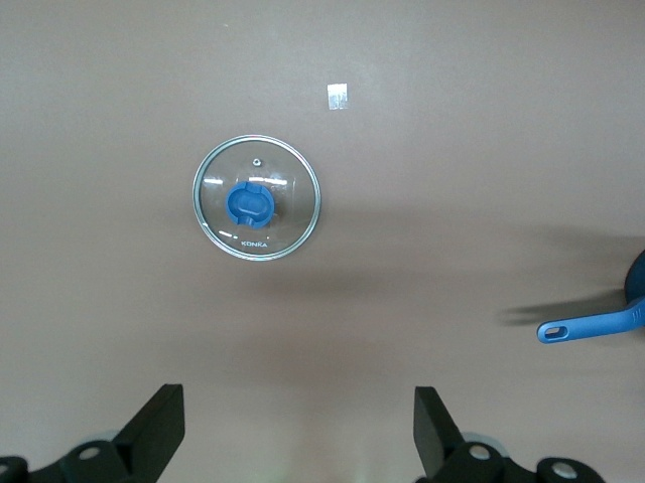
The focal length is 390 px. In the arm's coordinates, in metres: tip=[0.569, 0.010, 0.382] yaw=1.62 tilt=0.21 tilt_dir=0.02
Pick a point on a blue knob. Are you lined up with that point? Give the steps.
Blue knob: pixel (249, 200)
Going straight down, the gripper lands at: (319, 207)
Error right in the picture ≈ -0.084 m
Error up in the picture ≈ 0.020 m
Picture right, in the arm's axes = (cos(yaw), sin(yaw)) = (cos(1.62), sin(1.62)) = (-0.049, 0.999)
Picture up, in the arm's axes = (-sin(yaw), cos(yaw)) = (-0.999, -0.049)
Move = error right * picture right + error up * picture up = -0.084 * (-0.049, 0.999) + 0.020 * (-0.999, -0.049) = (-0.016, -0.085) m
New position = tip + move = (0.569, 0.010) + (-0.016, -0.085) = (0.553, -0.075) m
Length of the move = sqrt((-0.016)^2 + (-0.085)^2) = 0.086 m
Lined up (within 0.02 m)? 0.086 >= 0.02, so no
